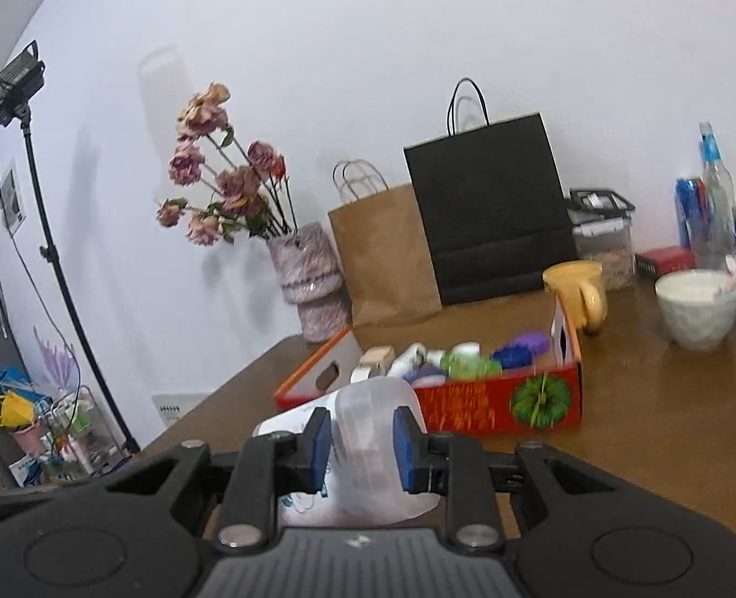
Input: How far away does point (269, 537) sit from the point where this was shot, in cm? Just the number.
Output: 5.4
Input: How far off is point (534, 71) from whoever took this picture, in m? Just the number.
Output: 0.633
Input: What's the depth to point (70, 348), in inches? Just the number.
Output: 62.2
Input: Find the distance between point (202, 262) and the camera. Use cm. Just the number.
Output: 106.8
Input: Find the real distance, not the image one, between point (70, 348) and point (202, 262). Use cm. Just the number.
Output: 116.2
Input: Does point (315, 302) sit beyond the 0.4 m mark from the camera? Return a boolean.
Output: True
